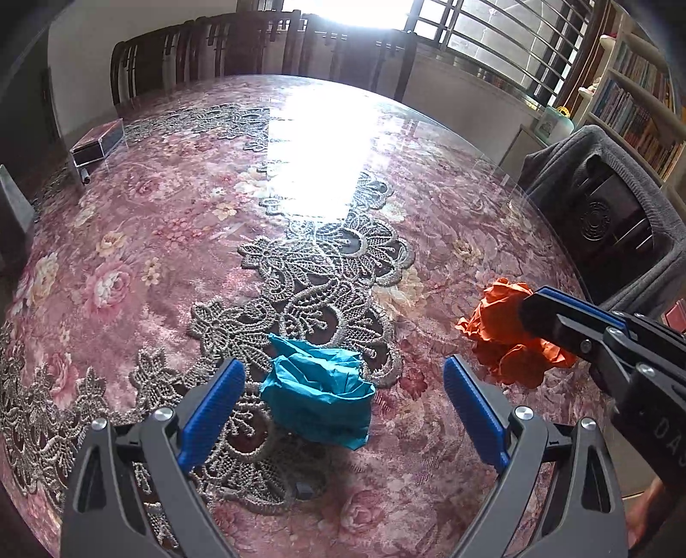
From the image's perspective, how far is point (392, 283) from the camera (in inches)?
7.56

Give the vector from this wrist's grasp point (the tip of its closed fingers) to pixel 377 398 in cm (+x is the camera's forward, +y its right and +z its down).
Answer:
(1.3, 2.0, 3.1)

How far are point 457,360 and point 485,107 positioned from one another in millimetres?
1218

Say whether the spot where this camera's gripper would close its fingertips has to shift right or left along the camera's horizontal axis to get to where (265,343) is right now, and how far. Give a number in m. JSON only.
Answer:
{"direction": "left", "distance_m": 0.046}

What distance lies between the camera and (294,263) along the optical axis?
184 millimetres

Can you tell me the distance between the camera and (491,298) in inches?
4.45

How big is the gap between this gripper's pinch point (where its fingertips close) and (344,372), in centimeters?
2.0

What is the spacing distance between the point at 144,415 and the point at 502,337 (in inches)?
7.69

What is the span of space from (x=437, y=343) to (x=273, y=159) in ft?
0.787

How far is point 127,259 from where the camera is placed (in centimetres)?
15.6

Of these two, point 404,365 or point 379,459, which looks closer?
point 379,459

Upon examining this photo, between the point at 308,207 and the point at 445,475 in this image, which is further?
the point at 308,207

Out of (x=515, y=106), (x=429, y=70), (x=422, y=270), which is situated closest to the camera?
(x=422, y=270)

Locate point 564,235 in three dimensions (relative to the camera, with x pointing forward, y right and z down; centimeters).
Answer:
(40.3, 46.5, -10.8)

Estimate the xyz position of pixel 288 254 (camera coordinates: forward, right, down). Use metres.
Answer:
(0.188, -0.040, -0.023)

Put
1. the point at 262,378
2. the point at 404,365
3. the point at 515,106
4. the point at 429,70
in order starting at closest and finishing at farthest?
1. the point at 262,378
2. the point at 404,365
3. the point at 429,70
4. the point at 515,106

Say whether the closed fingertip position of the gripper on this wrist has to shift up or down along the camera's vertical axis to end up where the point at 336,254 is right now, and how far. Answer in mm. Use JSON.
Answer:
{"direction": "up", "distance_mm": 59}

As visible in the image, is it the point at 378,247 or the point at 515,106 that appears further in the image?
the point at 515,106

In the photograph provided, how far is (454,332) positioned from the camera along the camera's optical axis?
0.587ft

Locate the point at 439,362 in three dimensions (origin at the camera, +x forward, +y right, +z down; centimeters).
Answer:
(16.3, 6.4, 5.1)

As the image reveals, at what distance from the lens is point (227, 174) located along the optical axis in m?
0.229

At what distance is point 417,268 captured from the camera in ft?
0.673

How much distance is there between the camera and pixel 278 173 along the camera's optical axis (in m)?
0.241

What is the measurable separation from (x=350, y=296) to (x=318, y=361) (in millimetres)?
71

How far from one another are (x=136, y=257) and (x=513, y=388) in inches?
12.25

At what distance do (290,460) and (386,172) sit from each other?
0.287 metres

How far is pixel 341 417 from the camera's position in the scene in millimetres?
103
